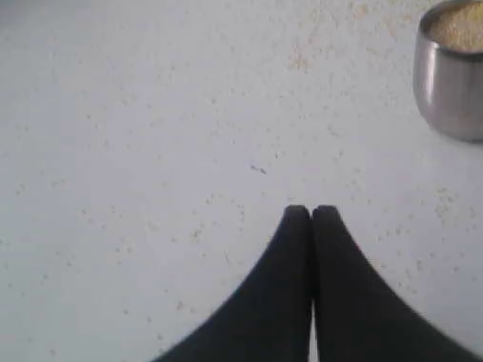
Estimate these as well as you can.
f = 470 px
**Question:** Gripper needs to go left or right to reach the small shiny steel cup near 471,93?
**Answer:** right

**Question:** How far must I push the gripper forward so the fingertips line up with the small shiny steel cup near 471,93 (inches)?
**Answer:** 6.8

